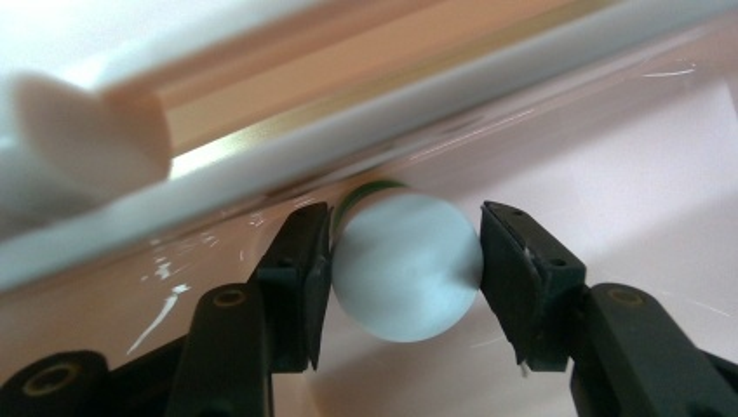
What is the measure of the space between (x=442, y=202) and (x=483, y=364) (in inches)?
3.86

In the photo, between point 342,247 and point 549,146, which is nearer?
point 342,247

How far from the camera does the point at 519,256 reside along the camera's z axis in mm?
81

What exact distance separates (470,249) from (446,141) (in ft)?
0.209

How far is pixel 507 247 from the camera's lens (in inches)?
3.40

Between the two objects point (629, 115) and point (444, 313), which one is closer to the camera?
point (444, 313)

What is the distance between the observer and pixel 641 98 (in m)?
0.147

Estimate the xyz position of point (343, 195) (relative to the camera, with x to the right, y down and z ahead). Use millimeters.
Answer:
(-9, -5, 137)

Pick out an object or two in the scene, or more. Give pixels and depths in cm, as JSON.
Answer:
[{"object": "small white-topped jar", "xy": [406, 264], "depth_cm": 9.3}]

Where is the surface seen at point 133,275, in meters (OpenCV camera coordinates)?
(-0.095, 0.027, 0.151)

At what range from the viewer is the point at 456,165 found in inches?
5.85

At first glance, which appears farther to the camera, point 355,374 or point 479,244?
point 355,374

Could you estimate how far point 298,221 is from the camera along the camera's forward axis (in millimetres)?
94

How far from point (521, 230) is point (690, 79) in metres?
0.121

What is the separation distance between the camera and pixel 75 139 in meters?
0.023

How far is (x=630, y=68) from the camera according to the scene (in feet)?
0.477

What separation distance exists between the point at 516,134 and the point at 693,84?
7.2 cm

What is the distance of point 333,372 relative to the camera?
0.518 ft
